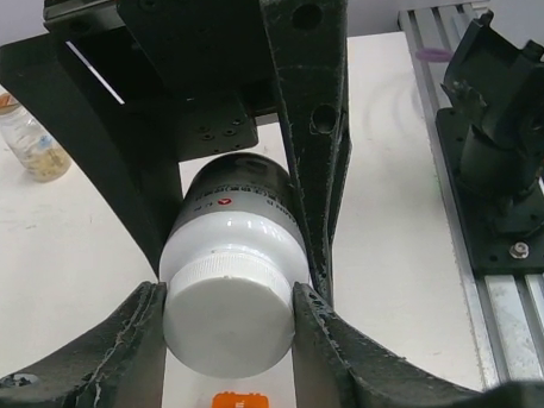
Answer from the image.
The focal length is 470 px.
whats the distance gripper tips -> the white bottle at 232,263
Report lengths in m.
About 0.021 meters.

